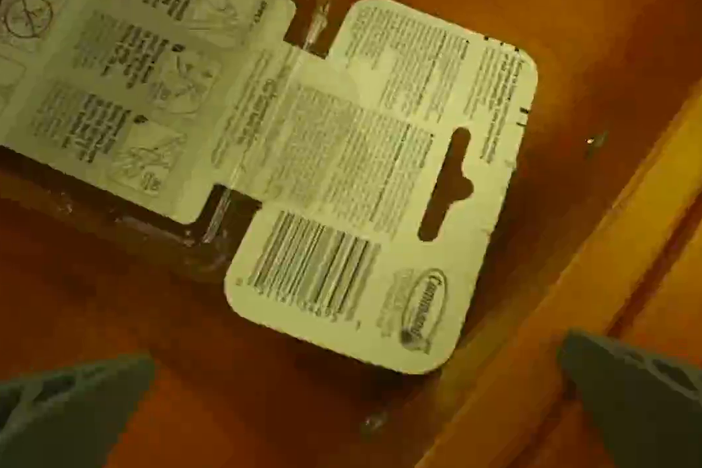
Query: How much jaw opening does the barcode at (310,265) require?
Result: 27 mm
